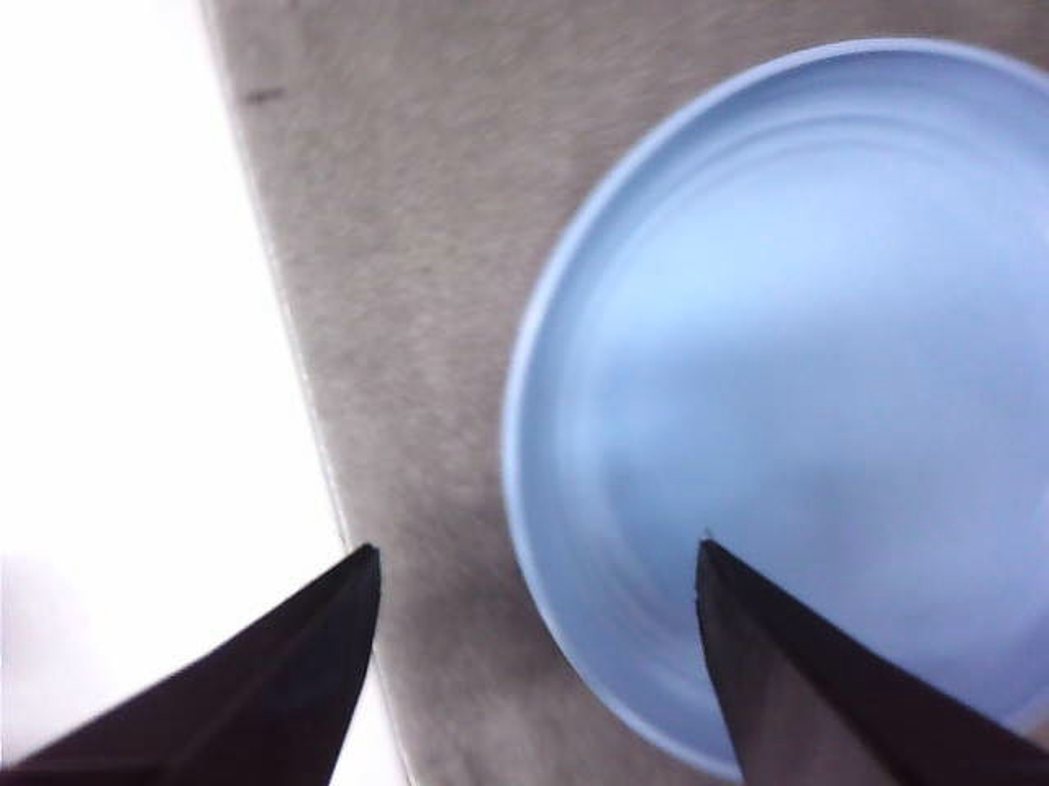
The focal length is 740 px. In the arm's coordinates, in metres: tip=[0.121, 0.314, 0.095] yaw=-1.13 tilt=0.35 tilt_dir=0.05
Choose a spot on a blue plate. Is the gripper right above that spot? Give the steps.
Blue plate: at (781, 356)
Going straight down, the gripper lands at: (512, 507)
Offset right in the image ~ 0.073 m
Offset up in the image ~ 0.037 m
Image right, in the arm's axes = (cos(yaw), sin(yaw)) = (cos(-1.13), sin(-1.13)) = (0.427, -0.904)
Image up, in the arm's axes = (-sin(yaw), cos(yaw)) = (0.904, 0.427)
Move = offset right * image right + offset up * image up = 0.073 * (0.427, -0.904) + 0.037 * (0.904, 0.427) = (0.065, -0.050) m
New position = tip + move = (0.121, 0.314) + (0.065, -0.050) = (0.186, 0.264) m
Distance to move = sqrt(0.065**2 + (-0.050)**2) = 0.082 m
Lined up (within 0.02 m)? 0.082 >= 0.02, so no
